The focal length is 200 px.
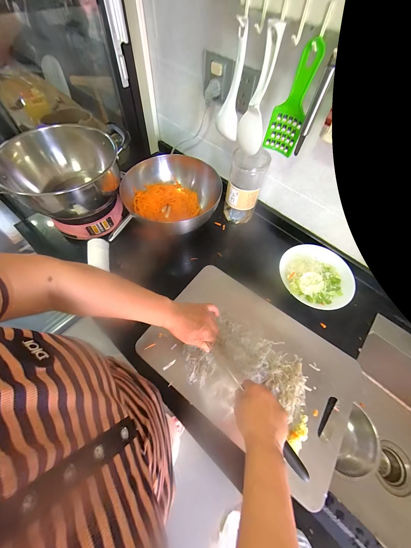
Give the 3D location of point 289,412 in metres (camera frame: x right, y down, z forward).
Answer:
(0.171, 0.279, 0.405)

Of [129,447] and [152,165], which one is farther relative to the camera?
[152,165]

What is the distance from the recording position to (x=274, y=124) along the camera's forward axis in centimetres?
40.3

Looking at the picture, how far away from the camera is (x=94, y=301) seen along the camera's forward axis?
29.0 centimetres

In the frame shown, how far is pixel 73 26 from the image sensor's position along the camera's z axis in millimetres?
873

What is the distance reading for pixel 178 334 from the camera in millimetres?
359

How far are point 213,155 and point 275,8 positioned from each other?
38.0 cm

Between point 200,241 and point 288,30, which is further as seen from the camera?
point 200,241

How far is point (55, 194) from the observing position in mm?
420

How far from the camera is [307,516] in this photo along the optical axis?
0.350m

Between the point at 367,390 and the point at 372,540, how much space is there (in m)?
0.357

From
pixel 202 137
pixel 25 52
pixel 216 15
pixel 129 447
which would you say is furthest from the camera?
pixel 25 52

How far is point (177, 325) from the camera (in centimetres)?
35.0

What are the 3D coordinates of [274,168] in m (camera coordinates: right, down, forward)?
(0.190, -0.290, 0.552)

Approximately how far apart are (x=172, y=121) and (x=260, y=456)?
2.899 feet

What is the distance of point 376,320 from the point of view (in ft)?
1.696

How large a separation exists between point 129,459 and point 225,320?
333 mm

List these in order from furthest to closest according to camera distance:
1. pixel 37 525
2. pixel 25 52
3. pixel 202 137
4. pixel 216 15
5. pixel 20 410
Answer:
pixel 25 52
pixel 202 137
pixel 216 15
pixel 20 410
pixel 37 525

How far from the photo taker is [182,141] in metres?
0.697

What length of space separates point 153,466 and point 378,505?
2.044 ft

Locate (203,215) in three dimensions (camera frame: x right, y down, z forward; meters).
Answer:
(-0.005, -0.150, 0.512)

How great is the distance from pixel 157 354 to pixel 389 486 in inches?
26.93
